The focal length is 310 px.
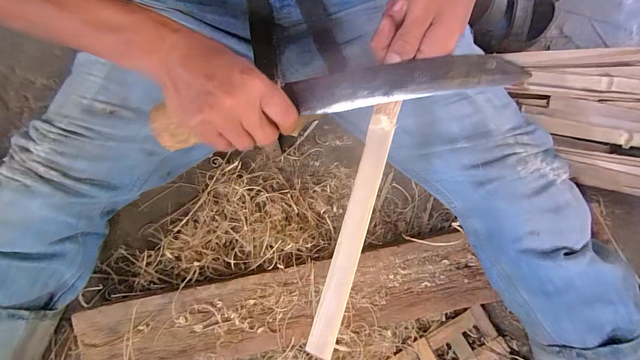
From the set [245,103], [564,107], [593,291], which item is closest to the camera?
[245,103]

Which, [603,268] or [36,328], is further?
[36,328]

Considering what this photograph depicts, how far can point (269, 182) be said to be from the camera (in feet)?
1.78

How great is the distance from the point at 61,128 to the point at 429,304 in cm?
54.4

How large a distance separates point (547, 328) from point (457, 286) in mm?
116

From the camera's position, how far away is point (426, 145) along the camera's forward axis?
1.244 ft

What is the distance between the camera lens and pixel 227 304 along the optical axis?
459mm

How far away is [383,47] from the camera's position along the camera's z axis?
26.5cm

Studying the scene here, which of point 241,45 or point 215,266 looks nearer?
point 241,45

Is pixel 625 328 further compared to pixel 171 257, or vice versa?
pixel 171 257

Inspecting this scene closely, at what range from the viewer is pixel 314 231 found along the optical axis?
0.51 metres

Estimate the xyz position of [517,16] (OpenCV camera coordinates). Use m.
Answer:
(0.350, -0.291, 0.542)

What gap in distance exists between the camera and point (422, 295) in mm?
465

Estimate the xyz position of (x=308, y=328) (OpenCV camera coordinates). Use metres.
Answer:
(-0.018, 0.221, 0.453)

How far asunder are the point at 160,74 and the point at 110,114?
0.16 metres

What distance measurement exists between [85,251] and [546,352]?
65.8cm

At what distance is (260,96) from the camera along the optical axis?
0.25 metres

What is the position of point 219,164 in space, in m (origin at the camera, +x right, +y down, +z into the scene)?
(-0.182, -0.029, 0.550)

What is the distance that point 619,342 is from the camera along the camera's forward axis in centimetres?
37.7

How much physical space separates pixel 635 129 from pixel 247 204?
2.283 feet

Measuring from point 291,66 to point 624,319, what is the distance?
50.6cm

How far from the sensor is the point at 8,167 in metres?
0.35

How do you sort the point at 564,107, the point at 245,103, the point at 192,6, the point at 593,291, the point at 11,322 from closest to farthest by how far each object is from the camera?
1. the point at 245,103
2. the point at 192,6
3. the point at 593,291
4. the point at 11,322
5. the point at 564,107
